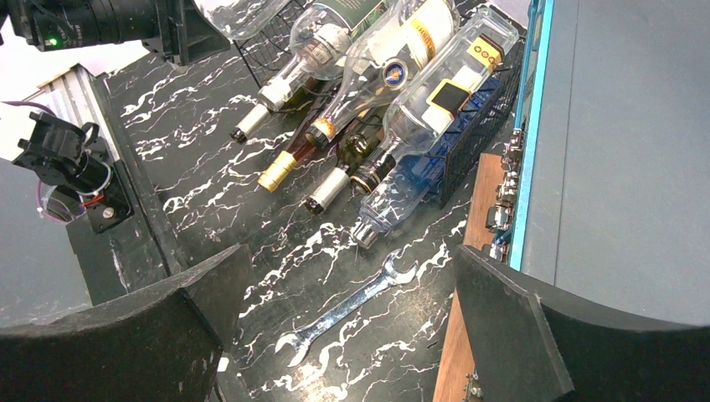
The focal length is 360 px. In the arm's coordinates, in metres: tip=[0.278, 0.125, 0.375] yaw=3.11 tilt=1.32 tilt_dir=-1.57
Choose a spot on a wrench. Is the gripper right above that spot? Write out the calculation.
Wrench: pixel (299, 338)
Where the gripper would land: (386, 338)
Gap right in the picture ≈ -0.117 m
Gap up in the picture ≈ 0.001 m
Picture right, in the arm's axes = (cos(yaw), sin(yaw)) = (cos(3.11), sin(3.11)) = (-1.000, 0.032)
Picture up, in the arm's axes = (-sin(yaw), cos(yaw)) = (-0.032, -1.000)
Move = gap right × picture right + gap up × picture up = -0.117 × (-1.000, 0.032) + 0.001 × (-0.032, -1.000) = (0.117, -0.005) m
New position = tip + move = (0.278, 0.125) + (0.117, -0.005) = (0.395, 0.120) m
Length of the move = √(0.117² + (-0.005)²) = 0.117 m
Lined up (within 0.02 m)? 0.117 ≥ 0.02, so no
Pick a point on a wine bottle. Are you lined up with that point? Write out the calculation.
Wine bottle: pixel (424, 108)
Where the gripper would land: (386, 338)
Gap right in the picture ≈ 0.059 m
Gap up in the picture ≈ 0.218 m
Picture right, in the arm's axes = (cos(yaw), sin(yaw)) = (cos(3.11), sin(3.11)) = (-1.000, 0.032)
Picture up, in the arm's axes = (-sin(yaw), cos(yaw)) = (-0.032, -1.000)
Move = gap right × picture right + gap up × picture up = 0.059 × (-1.000, 0.032) + 0.218 × (-0.032, -1.000) = (-0.066, -0.216) m
New position = tip + move = (0.278, 0.125) + (-0.066, -0.216) = (0.212, -0.091) m
Length of the move = √((-0.066)² + (-0.216)²) = 0.226 m
Lined up (within 0.02 m)? 0.226 ≥ 0.02, so no
